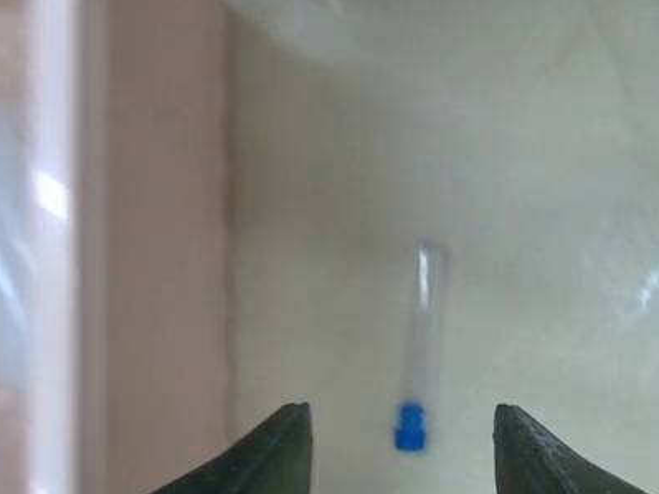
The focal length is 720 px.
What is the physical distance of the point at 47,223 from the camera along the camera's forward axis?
17.1cm

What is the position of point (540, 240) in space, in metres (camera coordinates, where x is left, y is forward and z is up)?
(-0.084, 0.279, 0.003)

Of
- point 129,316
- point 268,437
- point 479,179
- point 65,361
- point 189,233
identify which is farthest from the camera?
point 479,179

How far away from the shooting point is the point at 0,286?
11.15 inches

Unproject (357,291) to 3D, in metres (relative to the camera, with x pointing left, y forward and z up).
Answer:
(-0.012, 0.299, -0.019)

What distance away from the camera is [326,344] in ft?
0.991

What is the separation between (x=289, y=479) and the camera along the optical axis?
0.117 metres

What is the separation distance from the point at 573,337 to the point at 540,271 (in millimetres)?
29

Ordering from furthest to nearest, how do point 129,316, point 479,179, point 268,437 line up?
point 479,179 > point 129,316 > point 268,437

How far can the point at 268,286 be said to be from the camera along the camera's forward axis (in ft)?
1.016

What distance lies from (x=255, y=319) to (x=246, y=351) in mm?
14

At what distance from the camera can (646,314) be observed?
0.874ft

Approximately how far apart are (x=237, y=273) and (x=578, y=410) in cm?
15.2

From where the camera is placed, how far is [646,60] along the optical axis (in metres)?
0.269

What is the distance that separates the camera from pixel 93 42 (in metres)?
0.177

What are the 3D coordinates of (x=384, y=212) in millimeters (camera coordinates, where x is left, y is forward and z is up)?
(-23, 297, 14)

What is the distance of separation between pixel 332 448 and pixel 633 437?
4.77 inches

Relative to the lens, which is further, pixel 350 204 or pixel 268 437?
pixel 350 204

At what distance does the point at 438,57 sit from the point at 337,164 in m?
0.061

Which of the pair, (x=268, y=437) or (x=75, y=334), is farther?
(x=75, y=334)

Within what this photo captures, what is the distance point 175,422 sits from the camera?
0.244 meters

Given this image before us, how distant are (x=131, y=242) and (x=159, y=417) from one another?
0.058m

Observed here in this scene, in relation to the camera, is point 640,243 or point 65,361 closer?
point 65,361
